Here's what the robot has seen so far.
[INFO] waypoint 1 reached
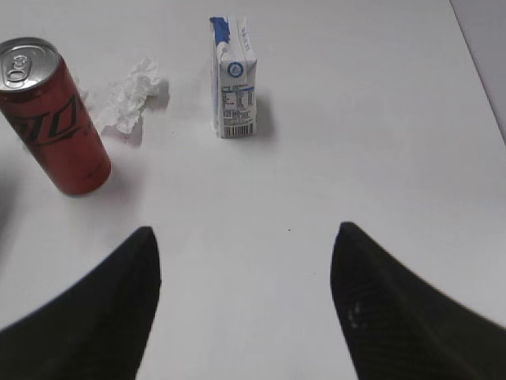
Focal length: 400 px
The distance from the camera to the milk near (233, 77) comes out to 348 millimeters.
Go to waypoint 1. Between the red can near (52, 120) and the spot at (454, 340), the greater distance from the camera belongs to the red can near (52, 120).
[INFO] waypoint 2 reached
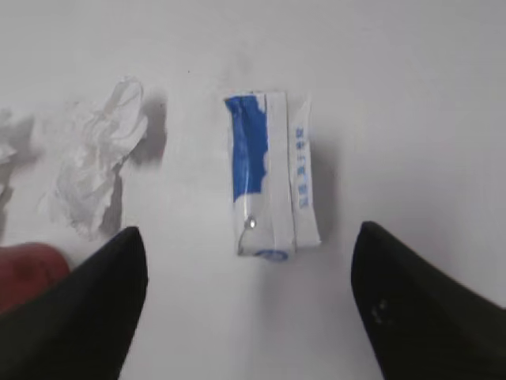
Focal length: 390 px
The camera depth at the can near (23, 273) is 210 millimeters.
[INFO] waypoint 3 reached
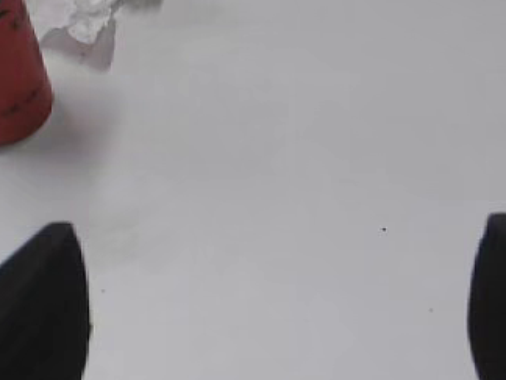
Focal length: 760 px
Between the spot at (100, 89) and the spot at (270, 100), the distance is 92 millimeters.
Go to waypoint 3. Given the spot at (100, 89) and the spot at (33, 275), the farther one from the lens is the spot at (100, 89).
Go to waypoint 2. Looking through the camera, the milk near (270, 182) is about 152 millimeters away.
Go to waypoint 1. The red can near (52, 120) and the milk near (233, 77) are 149 millimeters apart.
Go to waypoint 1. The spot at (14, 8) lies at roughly 516 millimeters from the camera.
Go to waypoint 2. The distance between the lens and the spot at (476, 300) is 78 millimeters.
